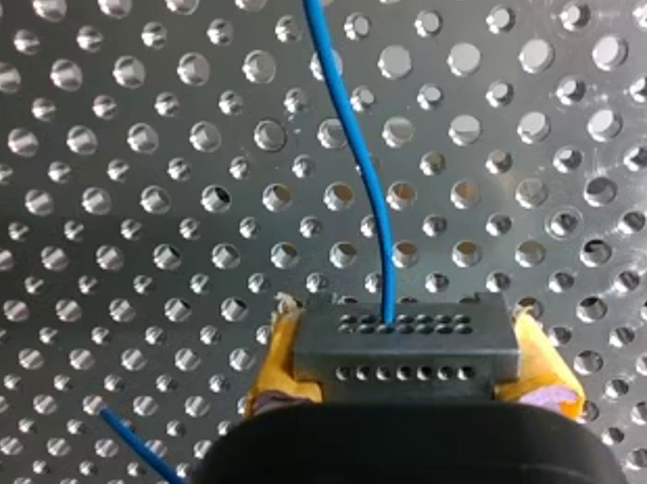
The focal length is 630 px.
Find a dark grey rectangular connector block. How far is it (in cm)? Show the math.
Pixel: (433, 357)
Edge pixels: (295, 348), (516, 348)
Apparent span = 516 - 295 = 221 px
Actual span ≈ 4.0 cm
Depth = focal length × actual span / apparent span = 630 × 4.0 / 221 = 11.4 cm
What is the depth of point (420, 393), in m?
0.115
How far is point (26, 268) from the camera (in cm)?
21.8
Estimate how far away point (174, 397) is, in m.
0.234
